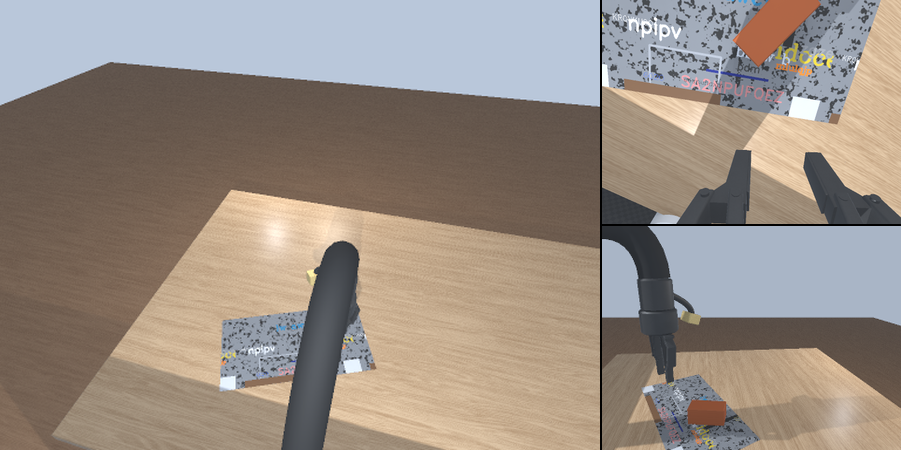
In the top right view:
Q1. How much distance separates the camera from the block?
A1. Estimated at 0.206 m.

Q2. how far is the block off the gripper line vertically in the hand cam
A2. Roughly 0.098 m up.

